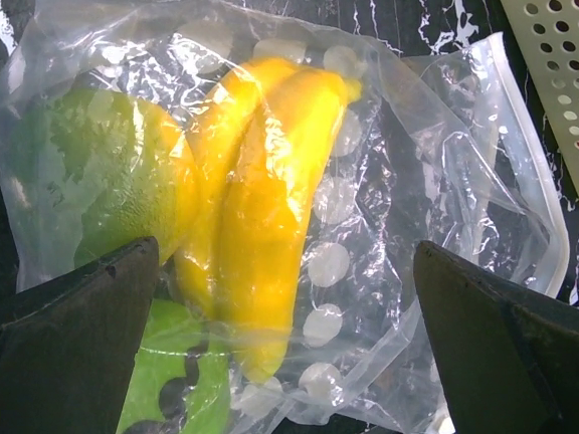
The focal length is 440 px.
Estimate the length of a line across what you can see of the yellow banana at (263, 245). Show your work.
Real span: about 12.7 cm
Edge pixels: (234, 347), (314, 68)
Span in pixels = sqrt((314 - 234)^2 + (347 - 68)^2) = 290 px
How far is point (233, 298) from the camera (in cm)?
18.4
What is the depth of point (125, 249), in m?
0.128
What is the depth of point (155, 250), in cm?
14.7
